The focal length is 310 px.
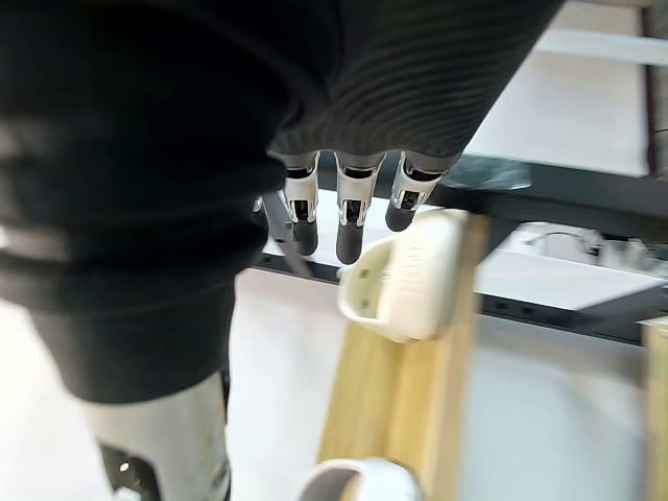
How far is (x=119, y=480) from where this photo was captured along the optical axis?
0.064m

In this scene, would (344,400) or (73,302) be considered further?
(344,400)

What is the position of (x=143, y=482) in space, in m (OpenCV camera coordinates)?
(-0.038, 0.045, 0.064)

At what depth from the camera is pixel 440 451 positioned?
183 millimetres

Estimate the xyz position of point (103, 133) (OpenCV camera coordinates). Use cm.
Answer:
(-2.7, -1.6, 3.8)

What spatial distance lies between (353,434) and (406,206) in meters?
0.342

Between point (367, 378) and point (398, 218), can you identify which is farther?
point (367, 378)

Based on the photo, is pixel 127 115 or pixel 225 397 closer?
pixel 127 115

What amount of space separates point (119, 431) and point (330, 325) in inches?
16.70

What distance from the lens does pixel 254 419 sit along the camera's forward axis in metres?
0.463

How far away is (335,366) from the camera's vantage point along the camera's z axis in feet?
1.505

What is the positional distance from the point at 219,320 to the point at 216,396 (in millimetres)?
19

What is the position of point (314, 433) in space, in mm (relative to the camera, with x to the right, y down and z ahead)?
(-15, 241, 442)

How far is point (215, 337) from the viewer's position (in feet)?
0.205

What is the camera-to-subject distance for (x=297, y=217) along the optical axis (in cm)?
15.1

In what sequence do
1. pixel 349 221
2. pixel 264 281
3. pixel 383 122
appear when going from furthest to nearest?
pixel 264 281 → pixel 349 221 → pixel 383 122

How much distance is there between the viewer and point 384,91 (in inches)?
2.37

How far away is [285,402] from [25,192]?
472mm

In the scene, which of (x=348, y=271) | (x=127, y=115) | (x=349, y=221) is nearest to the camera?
(x=127, y=115)

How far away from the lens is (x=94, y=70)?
0.034 meters

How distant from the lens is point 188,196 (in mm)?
46

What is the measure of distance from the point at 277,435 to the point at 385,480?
12.24 inches
